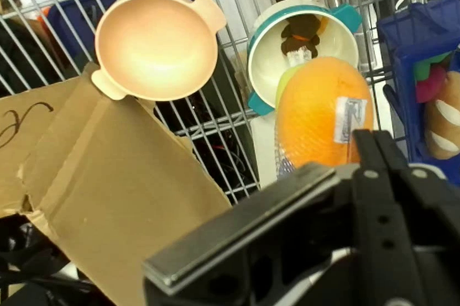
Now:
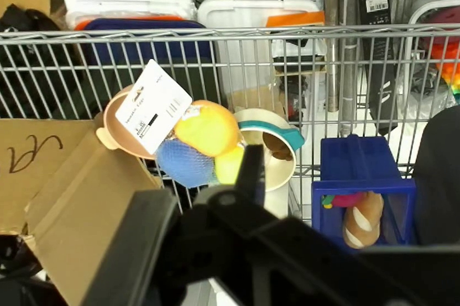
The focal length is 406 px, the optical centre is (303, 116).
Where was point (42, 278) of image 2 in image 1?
[73, 275]
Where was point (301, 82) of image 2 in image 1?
hidden
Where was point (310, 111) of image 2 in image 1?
hidden
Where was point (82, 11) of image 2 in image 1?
out of view
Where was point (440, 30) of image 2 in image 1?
out of view
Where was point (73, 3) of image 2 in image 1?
out of view
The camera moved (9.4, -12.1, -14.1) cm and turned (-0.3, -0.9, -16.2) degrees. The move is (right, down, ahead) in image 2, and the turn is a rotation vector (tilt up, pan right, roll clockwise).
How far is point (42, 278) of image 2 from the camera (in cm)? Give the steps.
In image 1: (73, 275)
Lens distortion: small
Corrected for the turn = (73, 275) rotated by (0.3, 0.9, 16.2) degrees = (47, 202)
Parallax in y = 202 − 278 = -76 px
Pixels from centre = 202 − 116 = 86 px
Depth = (focal length × move down − pixels from centre × move ahead) / parallax = (406 × (-12.1) − 86 × (-14.1)) / (-76) = (-4912.6 − (-1212.6)) / (-76) = -3700 / (-76) = 48.7 cm
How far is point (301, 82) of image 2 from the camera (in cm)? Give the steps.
In image 1: hidden, so can't triangulate
Estimated depth ≈ 102.0 cm
